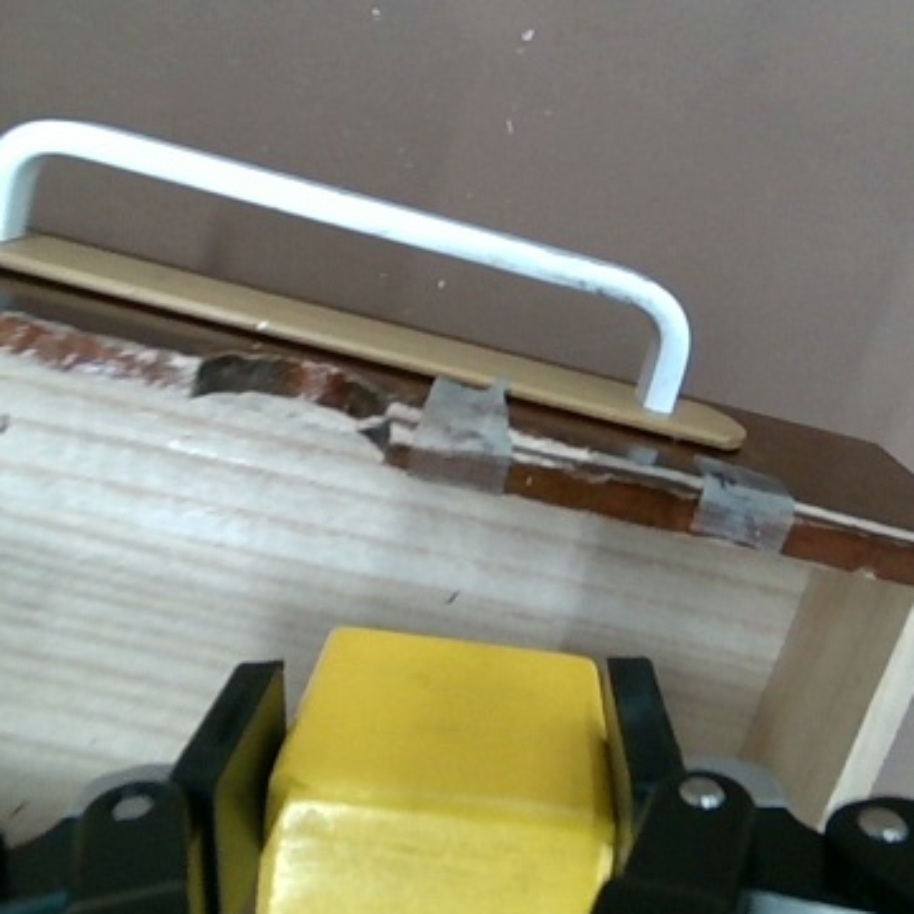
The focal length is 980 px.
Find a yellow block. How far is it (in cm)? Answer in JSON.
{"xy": [441, 811], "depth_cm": 13.1}
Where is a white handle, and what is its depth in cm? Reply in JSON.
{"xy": [3, 193], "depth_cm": 21.4}
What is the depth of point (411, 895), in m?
0.132
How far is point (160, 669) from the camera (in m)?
0.275
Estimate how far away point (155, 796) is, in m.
0.115
